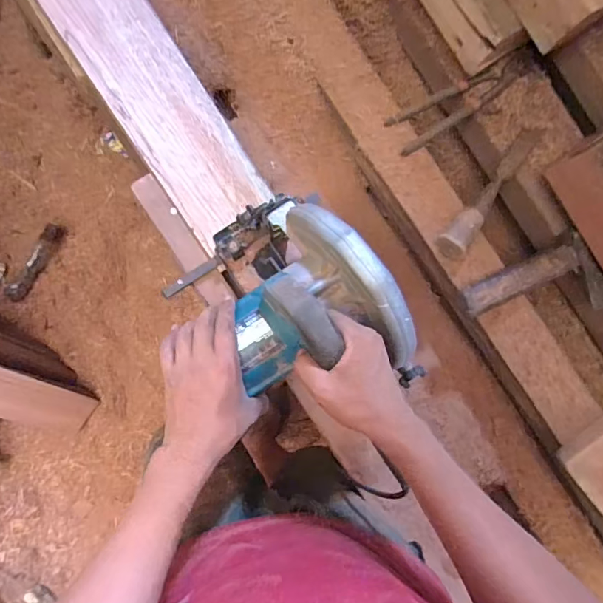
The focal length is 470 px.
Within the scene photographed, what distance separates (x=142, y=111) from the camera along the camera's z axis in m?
0.595

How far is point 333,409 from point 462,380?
39.7cm

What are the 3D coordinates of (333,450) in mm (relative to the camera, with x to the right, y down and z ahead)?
(45, 208, 665)

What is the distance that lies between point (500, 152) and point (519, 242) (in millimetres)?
175

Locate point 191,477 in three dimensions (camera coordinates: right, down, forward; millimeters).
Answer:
(-94, 152, 409)

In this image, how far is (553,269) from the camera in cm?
64.0

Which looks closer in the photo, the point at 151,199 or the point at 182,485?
the point at 182,485

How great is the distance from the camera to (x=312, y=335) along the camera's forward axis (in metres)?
0.404

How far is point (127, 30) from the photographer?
1.973 ft

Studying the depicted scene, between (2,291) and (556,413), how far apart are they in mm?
1304

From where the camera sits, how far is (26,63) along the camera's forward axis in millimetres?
1217

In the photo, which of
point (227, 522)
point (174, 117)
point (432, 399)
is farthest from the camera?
point (432, 399)

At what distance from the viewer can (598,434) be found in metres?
0.638

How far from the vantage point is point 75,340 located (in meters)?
1.276

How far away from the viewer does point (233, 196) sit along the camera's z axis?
23.65 inches

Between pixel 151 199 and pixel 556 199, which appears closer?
pixel 151 199

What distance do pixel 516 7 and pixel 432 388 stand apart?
0.510 metres

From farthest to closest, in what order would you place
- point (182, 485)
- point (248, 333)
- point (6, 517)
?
1. point (6, 517)
2. point (248, 333)
3. point (182, 485)

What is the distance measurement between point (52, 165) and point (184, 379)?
1120 millimetres

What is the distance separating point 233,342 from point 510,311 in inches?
15.98

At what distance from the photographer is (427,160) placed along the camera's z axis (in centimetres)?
64.9

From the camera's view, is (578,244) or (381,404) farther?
(578,244)

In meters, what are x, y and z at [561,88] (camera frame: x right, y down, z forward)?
(0.364, -0.299, 0.666)
